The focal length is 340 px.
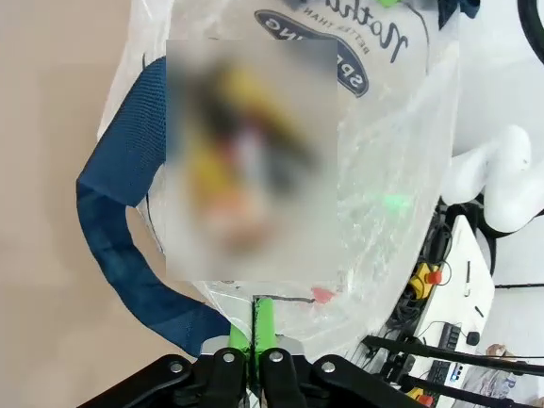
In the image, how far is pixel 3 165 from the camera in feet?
0.979

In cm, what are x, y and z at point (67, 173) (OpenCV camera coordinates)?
(-23.5, -3.8, 34.4)

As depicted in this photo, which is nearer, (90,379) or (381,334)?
(90,379)

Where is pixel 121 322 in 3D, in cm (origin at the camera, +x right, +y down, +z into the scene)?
(-18.4, 14.2, 36.8)

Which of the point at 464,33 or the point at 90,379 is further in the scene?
the point at 464,33

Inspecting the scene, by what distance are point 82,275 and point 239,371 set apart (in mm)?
334

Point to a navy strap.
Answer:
[120, 255]

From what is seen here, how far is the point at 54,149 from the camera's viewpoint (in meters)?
0.336

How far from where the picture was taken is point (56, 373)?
0.313 meters

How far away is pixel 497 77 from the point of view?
109.8 cm

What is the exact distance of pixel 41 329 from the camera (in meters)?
0.312

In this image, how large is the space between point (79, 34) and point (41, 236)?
0.256 metres

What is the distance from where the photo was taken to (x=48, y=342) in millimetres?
314

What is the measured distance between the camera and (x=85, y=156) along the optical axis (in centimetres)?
35.6

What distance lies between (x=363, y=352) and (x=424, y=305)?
0.743 ft

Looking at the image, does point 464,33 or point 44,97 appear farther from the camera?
point 464,33

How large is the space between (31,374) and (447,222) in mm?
1161

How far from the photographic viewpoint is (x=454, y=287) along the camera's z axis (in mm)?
952
